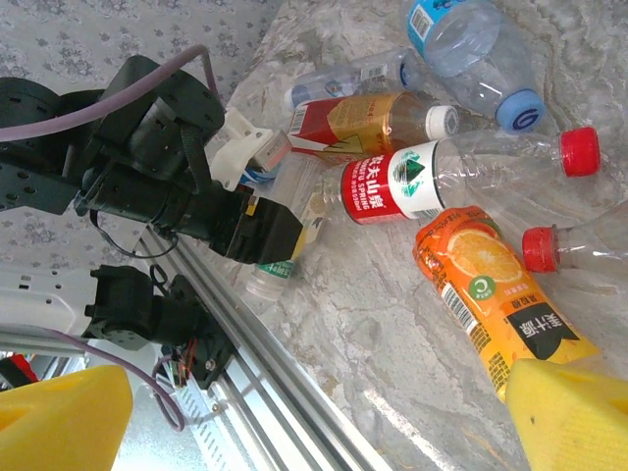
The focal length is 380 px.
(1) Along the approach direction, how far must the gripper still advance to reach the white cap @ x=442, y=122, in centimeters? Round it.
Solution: 26 cm
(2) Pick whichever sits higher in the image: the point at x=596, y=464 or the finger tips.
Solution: the finger tips
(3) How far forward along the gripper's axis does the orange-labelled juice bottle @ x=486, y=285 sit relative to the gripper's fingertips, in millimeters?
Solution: 135 mm
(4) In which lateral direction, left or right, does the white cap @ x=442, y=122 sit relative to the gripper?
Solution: right
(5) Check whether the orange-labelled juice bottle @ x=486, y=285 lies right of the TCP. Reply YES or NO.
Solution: YES
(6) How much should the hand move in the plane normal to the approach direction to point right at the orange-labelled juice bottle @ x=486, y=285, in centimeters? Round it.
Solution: 11 cm to the right, 6 cm down
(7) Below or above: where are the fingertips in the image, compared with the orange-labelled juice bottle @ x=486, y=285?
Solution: below
